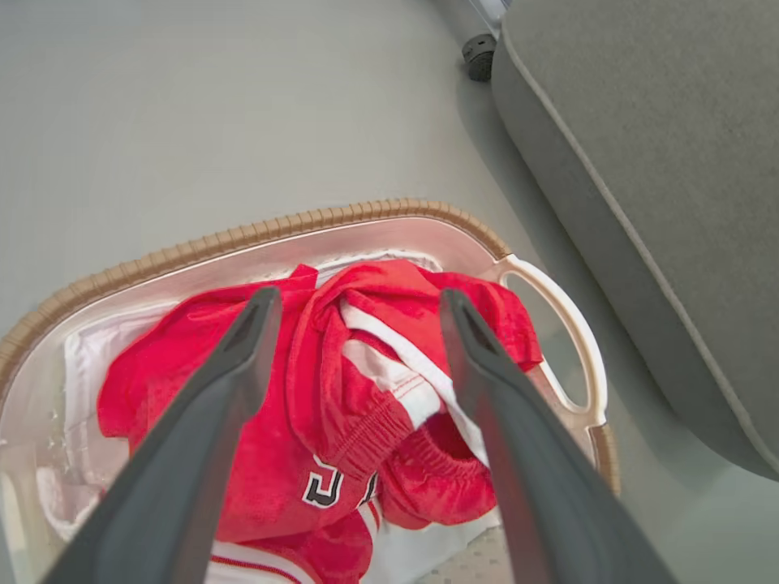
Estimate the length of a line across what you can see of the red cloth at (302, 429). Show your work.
Physical span ~ 16.3 cm
Edges: (266, 549), (354, 265)
Span in the image = sqrt((354 - 266)**2 + (549 - 265)**2) = 297 px
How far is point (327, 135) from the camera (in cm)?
44.7
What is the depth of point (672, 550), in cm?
39.2
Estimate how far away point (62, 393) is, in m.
0.181
